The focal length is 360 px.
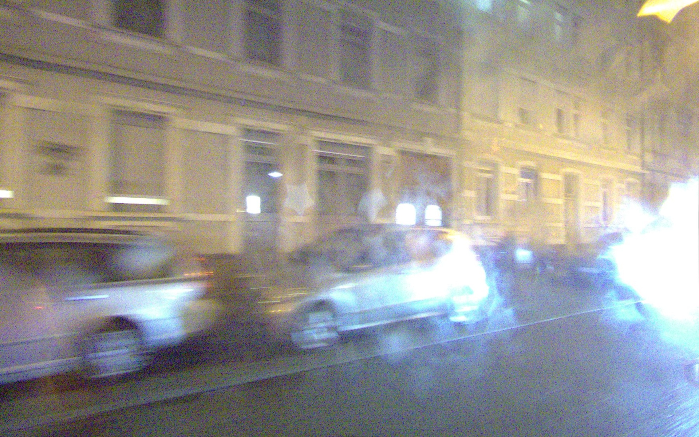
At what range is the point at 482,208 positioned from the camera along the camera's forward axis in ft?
42.8

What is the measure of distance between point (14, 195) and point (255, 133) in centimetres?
474

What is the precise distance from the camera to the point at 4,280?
3315mm

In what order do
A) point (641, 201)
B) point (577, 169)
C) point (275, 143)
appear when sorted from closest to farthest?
point (275, 143)
point (577, 169)
point (641, 201)

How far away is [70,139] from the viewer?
22.6ft

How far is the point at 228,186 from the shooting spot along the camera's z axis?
27.4 ft

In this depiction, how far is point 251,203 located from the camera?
9.12 m

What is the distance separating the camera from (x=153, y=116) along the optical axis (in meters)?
7.75

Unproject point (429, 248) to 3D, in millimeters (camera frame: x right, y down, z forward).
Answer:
(1294, 436, 6025)

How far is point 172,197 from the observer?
773 centimetres

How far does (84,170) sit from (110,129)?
971 mm

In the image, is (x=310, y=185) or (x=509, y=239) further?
(x=509, y=239)

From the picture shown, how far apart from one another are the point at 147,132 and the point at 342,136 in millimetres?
4658

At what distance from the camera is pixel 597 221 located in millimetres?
16639

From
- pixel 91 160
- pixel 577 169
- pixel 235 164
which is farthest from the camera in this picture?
pixel 577 169

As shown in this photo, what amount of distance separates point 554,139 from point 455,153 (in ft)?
19.5

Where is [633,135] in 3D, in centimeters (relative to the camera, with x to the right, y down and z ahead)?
(1464, -430, 1864)

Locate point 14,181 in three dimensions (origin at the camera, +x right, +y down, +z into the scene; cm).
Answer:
(-610, -69, 647)

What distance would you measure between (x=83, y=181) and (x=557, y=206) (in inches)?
635

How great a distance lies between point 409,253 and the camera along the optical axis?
528 cm

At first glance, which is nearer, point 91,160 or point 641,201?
point 91,160

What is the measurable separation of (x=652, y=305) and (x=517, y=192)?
23.6 feet

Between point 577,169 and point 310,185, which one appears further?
point 577,169
